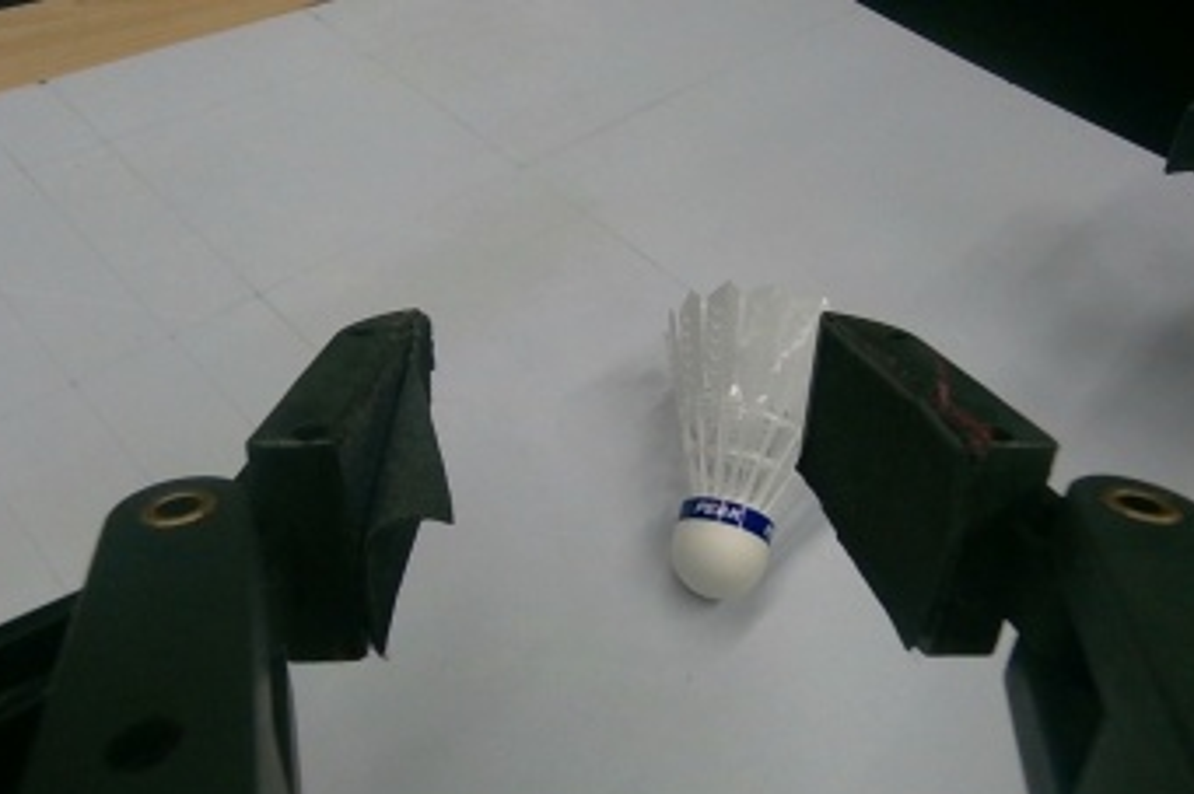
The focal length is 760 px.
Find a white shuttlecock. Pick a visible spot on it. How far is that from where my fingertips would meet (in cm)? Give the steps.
Where the fingertips would meet: at (615, 387), depth ≈ 10.8 cm
White shuttlecock: at (744, 334), depth ≈ 20.3 cm
Forward = object depth - fingertip depth = 20.3 - 10.8 = 9.5 cm
Right of the fingertips ≈ 3.8 cm
Down from the fingertips ≈ -1.9 cm
Straight-line distance = √(forward² + right² + down²) = √(9.5² + 3.8² + (-1.9)²) = 10.4 cm
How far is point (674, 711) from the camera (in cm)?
18.9
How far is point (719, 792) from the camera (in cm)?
17.9
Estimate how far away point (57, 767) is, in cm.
5.1
